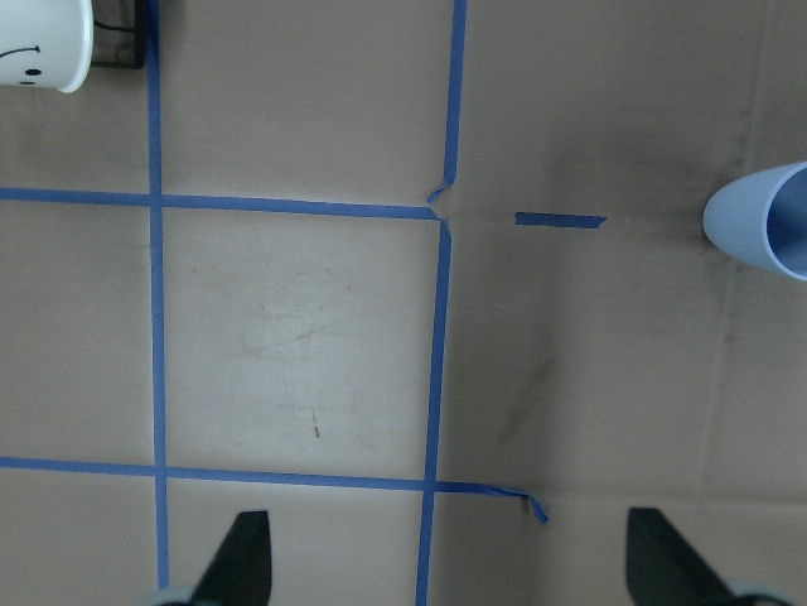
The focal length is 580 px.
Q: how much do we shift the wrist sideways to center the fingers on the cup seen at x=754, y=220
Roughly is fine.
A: 218 millimetres right, more or less.
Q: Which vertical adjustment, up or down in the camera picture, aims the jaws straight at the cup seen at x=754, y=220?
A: It has to go up to point at the cup seen at x=754, y=220.
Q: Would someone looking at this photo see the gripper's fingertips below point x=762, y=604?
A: No.
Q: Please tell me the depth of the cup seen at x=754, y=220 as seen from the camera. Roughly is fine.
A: Depth: 387 millimetres.
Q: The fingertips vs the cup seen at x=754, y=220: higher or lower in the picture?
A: The fingertips are lower in the picture.
